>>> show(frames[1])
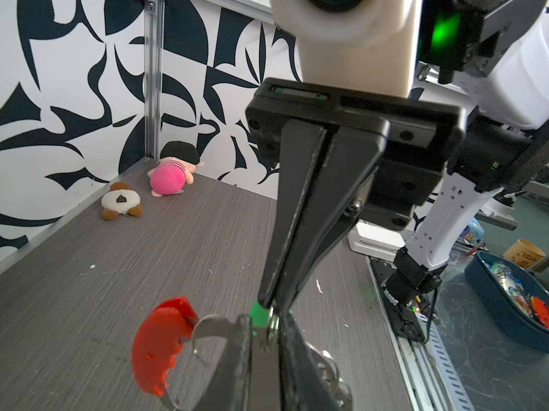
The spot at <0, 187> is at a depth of 35.4 cm.
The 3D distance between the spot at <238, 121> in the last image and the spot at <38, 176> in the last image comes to 49.2 cm.
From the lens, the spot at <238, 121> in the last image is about 71.5 cm away.
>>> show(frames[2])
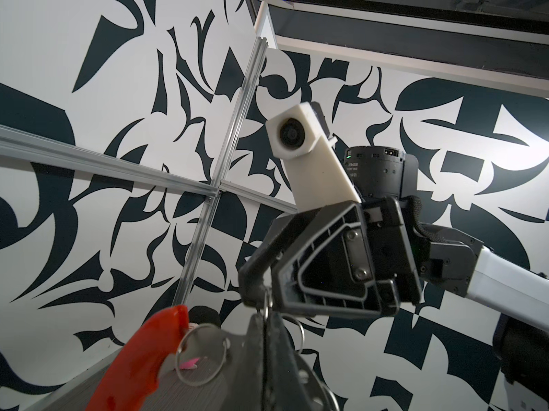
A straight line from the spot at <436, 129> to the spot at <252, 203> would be 59.3 cm long.
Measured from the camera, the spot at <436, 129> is 69.0 cm away.
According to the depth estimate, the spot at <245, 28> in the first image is 58.5 cm from the camera.
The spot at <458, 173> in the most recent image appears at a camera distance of 67.4 cm.
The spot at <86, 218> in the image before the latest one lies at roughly 48.2 cm from the camera.
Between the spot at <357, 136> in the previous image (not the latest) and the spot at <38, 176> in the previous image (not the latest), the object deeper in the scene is the spot at <38, 176> in the previous image (not the latest).
